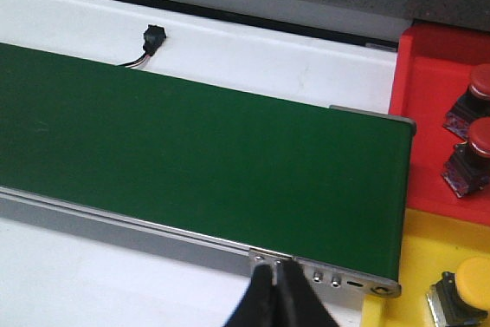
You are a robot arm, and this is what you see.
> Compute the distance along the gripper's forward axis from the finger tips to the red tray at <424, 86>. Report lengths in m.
about 0.406 meters
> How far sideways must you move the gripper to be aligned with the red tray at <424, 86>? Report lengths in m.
0.168 meters right
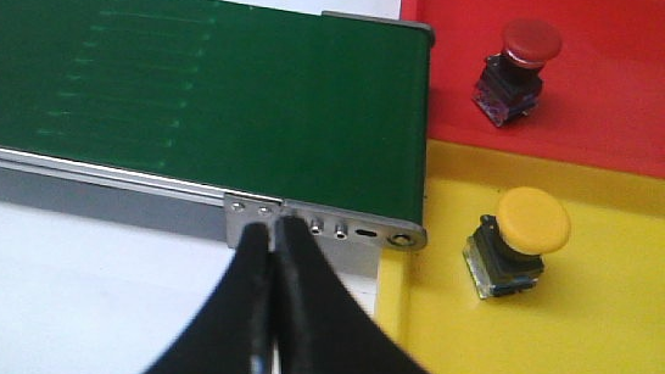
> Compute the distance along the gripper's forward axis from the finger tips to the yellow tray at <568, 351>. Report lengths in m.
about 0.181 meters
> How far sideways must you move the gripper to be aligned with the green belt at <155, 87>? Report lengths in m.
0.078 meters left
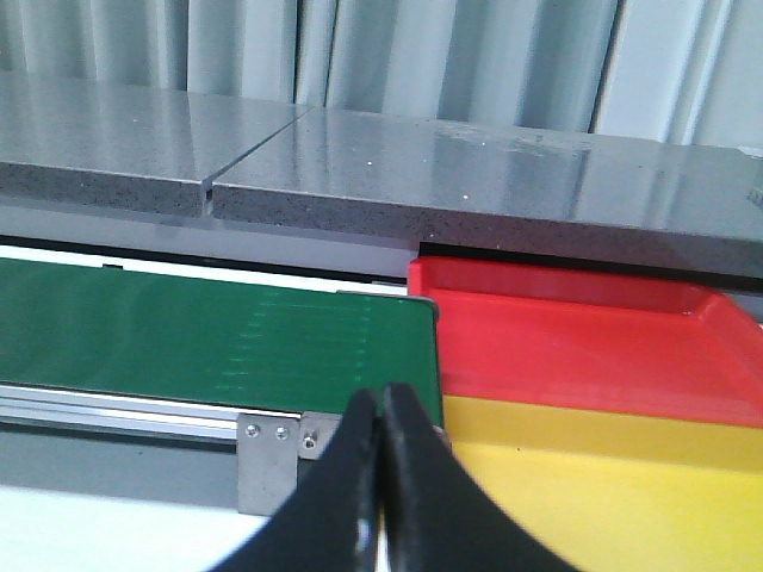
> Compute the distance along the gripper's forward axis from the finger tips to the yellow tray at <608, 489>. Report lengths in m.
about 0.205 meters
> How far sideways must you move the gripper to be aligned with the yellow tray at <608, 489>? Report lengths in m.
0.141 meters right
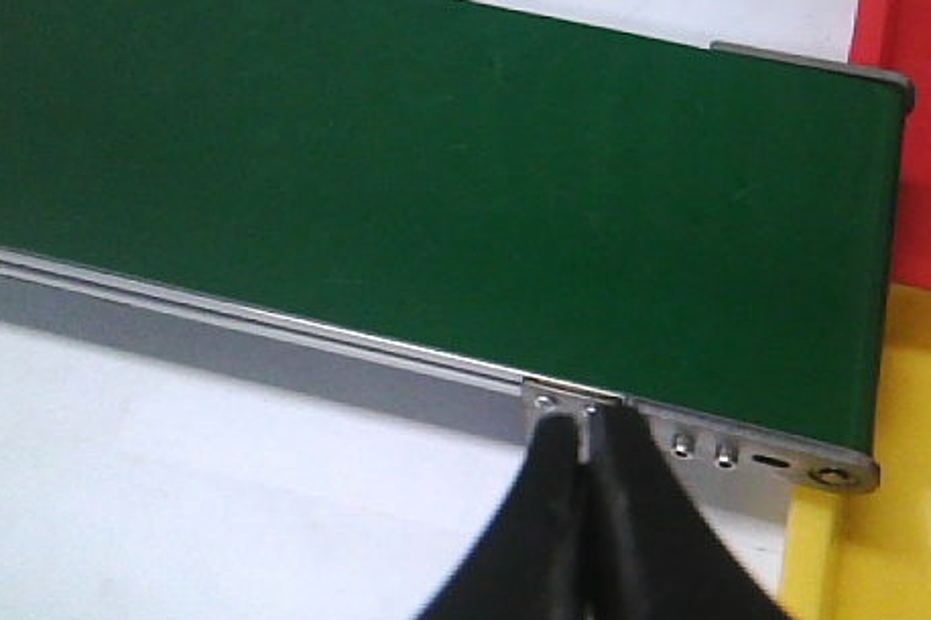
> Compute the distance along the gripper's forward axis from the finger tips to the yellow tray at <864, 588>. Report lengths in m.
about 0.182 meters
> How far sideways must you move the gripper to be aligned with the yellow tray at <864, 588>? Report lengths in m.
0.093 meters right
